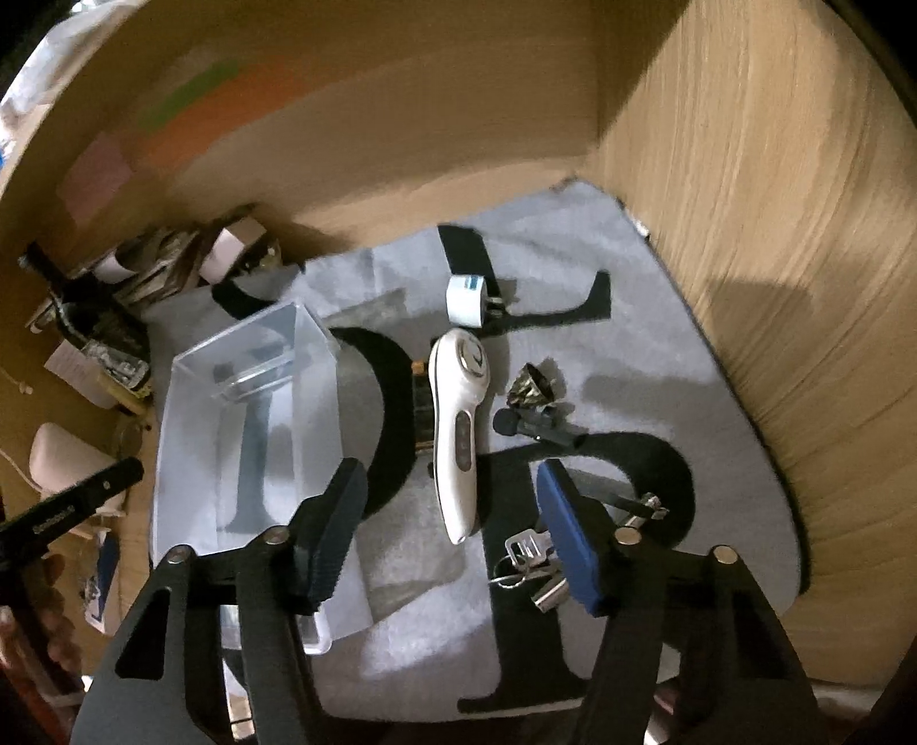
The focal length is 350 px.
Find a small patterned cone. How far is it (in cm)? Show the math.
Position in the image: (530, 389)
Edges: (514, 381), (552, 402)
Span in pixels = √((552 − 514)² + (402 − 381)²) = 43 px
Actual span ≈ 3.1 cm
Depth = focal length × actual span / span in pixels = 350 × 3.1 / 43 = 25.2 cm
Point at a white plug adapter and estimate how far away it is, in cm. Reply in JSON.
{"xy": [467, 298], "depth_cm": 28.4}
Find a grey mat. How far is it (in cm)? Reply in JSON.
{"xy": [630, 344], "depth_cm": 26.8}
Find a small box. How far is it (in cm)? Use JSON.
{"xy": [229, 252], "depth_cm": 31.8}
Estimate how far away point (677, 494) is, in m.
0.20
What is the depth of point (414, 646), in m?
0.19
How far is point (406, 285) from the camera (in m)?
0.35
